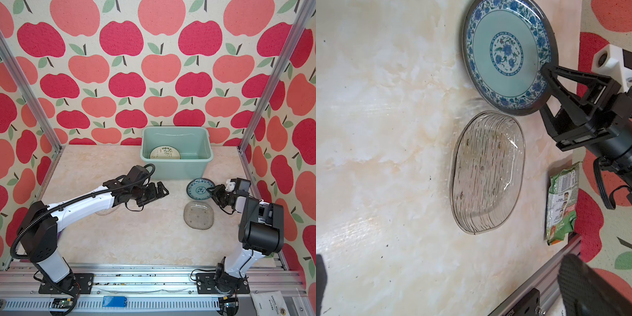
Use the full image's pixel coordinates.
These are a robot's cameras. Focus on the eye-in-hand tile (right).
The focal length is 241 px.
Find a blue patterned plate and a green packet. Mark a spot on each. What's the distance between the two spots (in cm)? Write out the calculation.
Blue patterned plate: pixel (508, 51), depth ≈ 33.5 cm
Green packet: pixel (563, 199), depth ≈ 46.7 cm
Difference across the image ≈ 27.1 cm
Depth difference = 46.7 - 33.5 = 13.2 cm
Total distance = sqrt(difference across the image^2 + depth difference^2) = sqrt(27.1^2 + 13.2^2) = 30.1 cm
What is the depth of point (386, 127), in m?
0.23
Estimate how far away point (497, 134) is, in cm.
33.9
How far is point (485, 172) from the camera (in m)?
0.33
